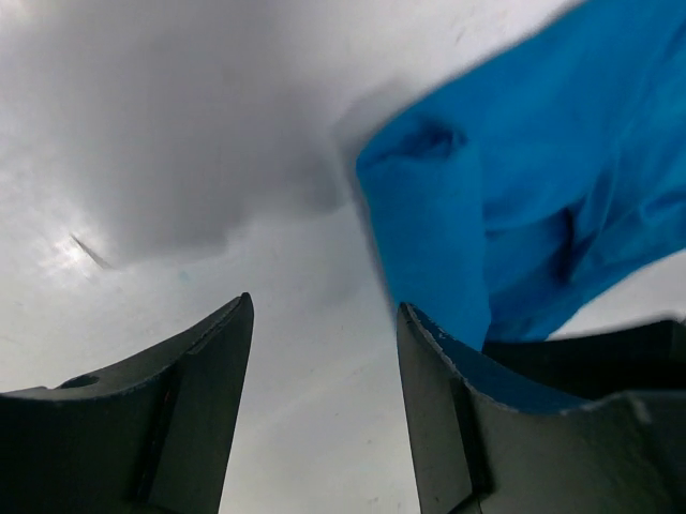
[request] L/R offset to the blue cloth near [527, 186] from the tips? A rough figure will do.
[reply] right by 10 cm
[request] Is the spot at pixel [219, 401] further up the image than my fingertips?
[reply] no
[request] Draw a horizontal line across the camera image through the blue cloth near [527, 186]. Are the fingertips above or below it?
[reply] below
